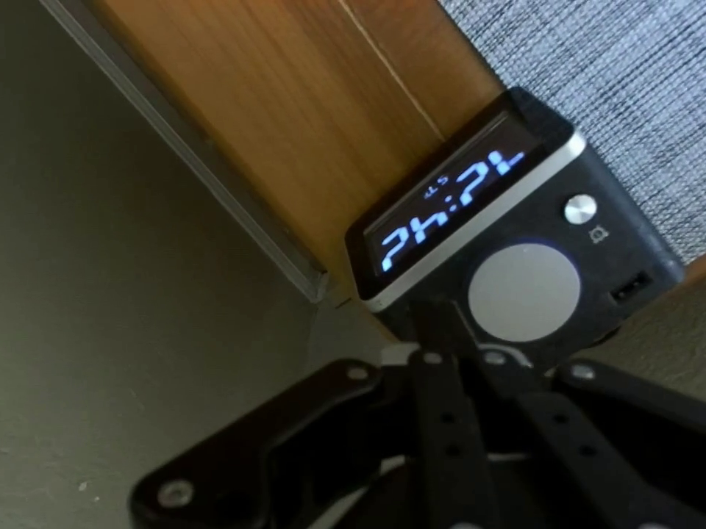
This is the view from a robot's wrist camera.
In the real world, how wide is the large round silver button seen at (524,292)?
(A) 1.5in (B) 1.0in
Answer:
A
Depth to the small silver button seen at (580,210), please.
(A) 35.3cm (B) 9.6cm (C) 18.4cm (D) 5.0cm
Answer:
C
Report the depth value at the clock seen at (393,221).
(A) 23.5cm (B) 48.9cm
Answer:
A
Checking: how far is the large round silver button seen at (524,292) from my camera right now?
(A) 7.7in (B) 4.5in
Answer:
A
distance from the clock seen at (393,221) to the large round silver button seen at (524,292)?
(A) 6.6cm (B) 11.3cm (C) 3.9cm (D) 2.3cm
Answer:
A
